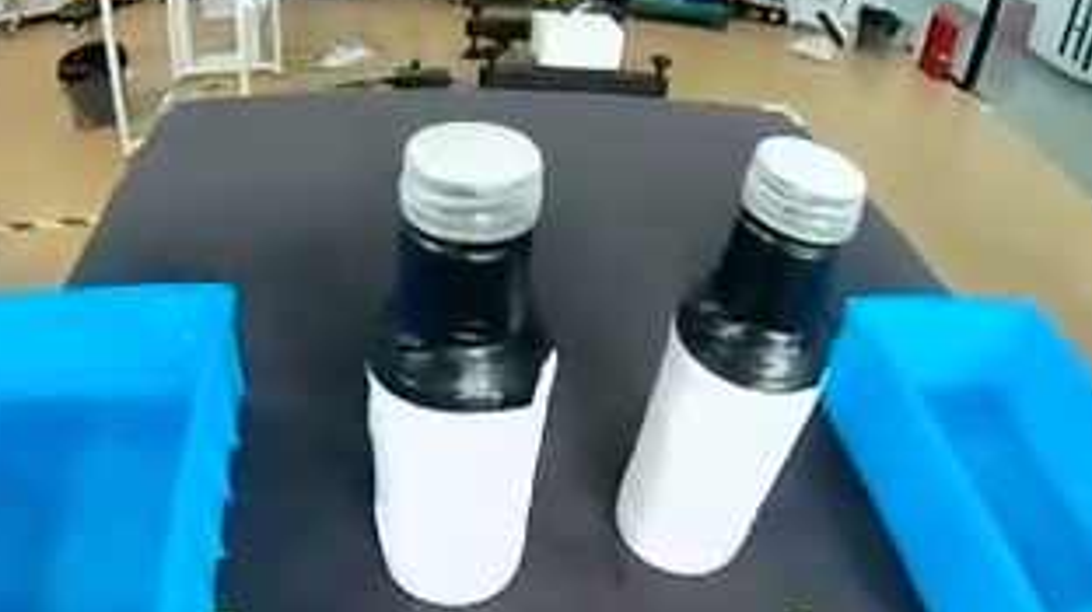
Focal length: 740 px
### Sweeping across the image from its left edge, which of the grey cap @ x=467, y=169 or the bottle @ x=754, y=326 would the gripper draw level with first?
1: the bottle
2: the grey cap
2

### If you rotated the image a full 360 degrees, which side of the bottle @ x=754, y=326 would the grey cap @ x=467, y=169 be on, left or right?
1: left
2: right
1

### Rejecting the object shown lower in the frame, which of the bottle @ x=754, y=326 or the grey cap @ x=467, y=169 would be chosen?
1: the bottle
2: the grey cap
2

